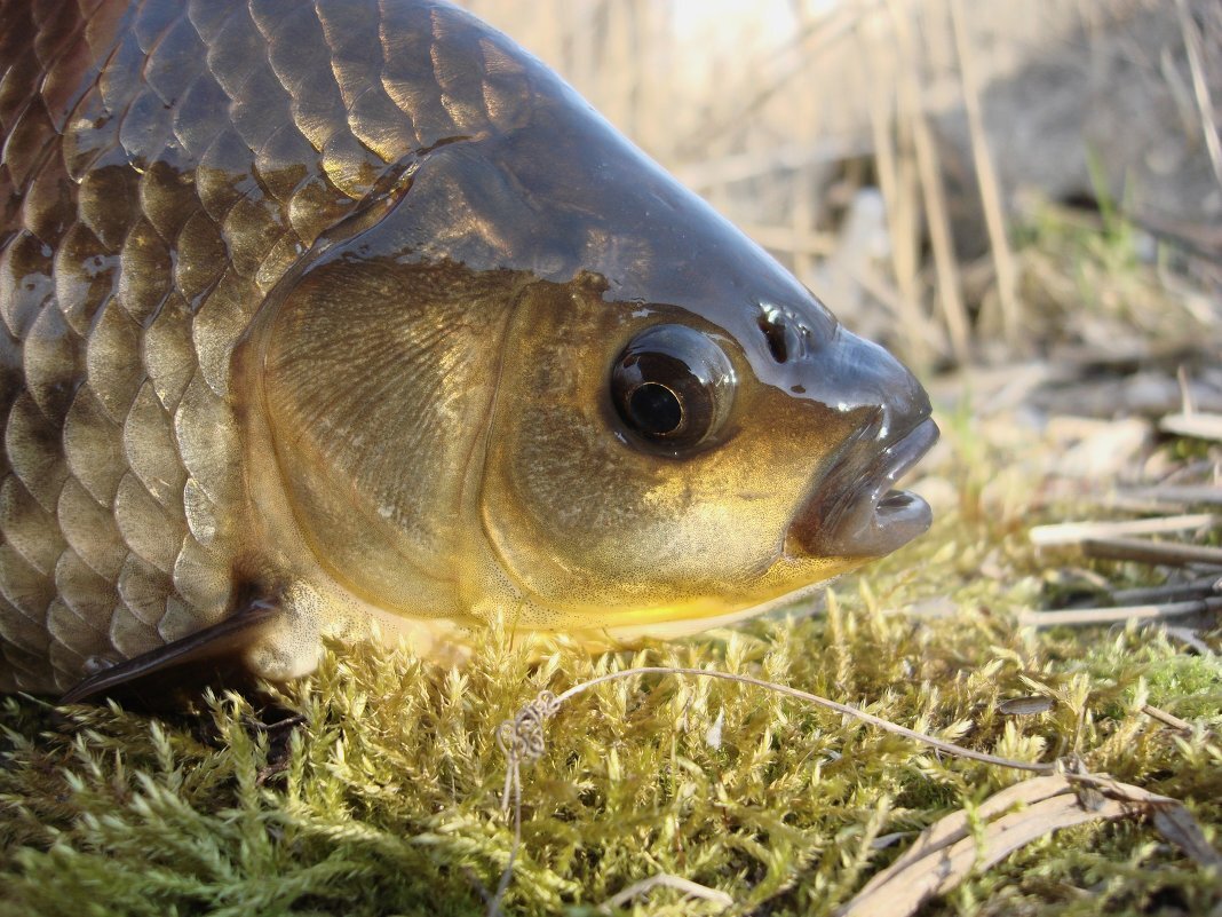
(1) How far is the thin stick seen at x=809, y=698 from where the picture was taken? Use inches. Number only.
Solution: 5.2
